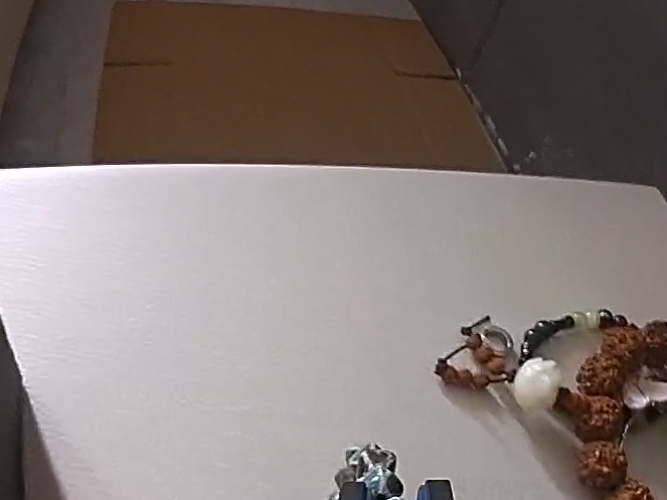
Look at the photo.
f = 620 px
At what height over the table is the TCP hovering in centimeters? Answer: 5.4 cm.
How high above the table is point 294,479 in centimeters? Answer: 0.0 cm.
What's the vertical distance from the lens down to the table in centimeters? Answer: 17.7 cm.
